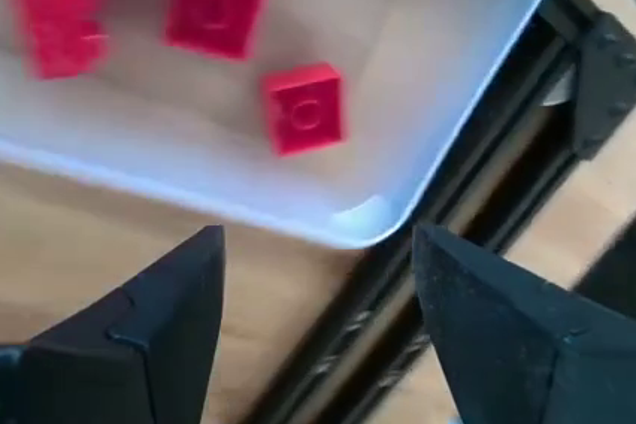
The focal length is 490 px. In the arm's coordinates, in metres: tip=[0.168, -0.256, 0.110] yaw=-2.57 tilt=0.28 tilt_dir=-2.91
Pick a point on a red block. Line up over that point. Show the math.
Red block: pixel (303, 90)
Spot straight below the gripper: (228, 83)
Error right in the picture: about 0.028 m
Error up in the picture: about 0.002 m
Picture right, in the arm's axes = (cos(yaw), sin(yaw)) = (cos(-2.57), sin(-2.57)) = (-0.841, -0.541)
Picture up, in the arm's axes = (-sin(yaw), cos(yaw)) = (0.541, -0.841)
Move = error right * picture right + error up * picture up = 0.028 * (-0.841, -0.541) + 0.002 * (0.541, -0.841) = (-0.022, -0.017) m
Goal = tip + move = (0.168, -0.256) + (-0.022, -0.017) = (0.146, -0.273) m
Length of the move = sqrt((-0.022)^2 + (-0.017)^2) = 0.028 m
Lined up before the move (within 0.02 m)? 0.028 >= 0.02, so no
